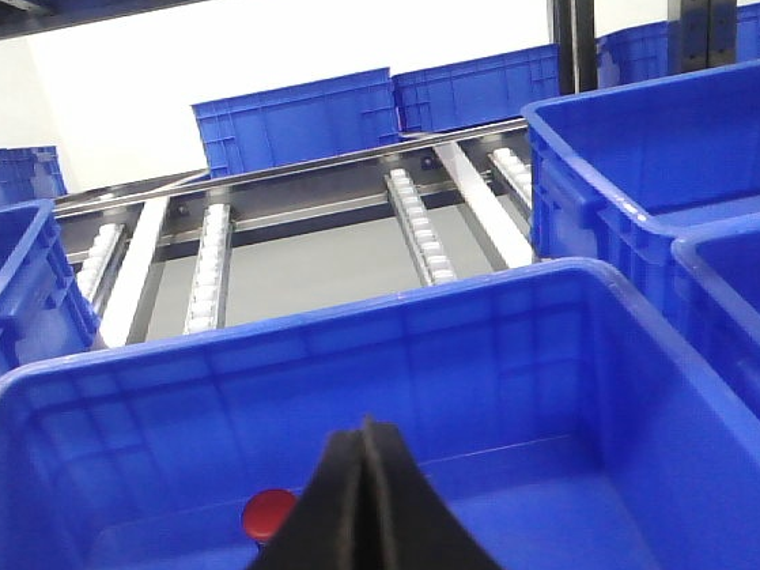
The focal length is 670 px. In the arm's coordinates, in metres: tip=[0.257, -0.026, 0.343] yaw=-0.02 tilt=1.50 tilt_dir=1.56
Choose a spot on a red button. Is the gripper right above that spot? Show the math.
Red button: pixel (268, 508)
Where the gripper would land: below the image
Error right in the image ≈ -0.099 m
Error up in the image ≈ 0.247 m
Image right, in the arm's axes = (cos(yaw), sin(yaw)) = (cos(-0.02), sin(-0.02)) = (1.000, -0.020)
Image up, in the arm's axes = (-sin(yaw), cos(yaw)) = (0.020, 1.000)
Move = error right × image right + error up × image up = -0.099 × (1.000, -0.020) + 0.247 × (0.020, 1.000) = (-0.094, 0.249) m
Goal = tip + move = (0.257, -0.026) + (-0.094, 0.249) = (0.163, 0.223) m
Distance to move = √((-0.094)² + 0.249²) = 0.266 m
Lined up (within 0.02 m)? 0.266 ≥ 0.02, so no
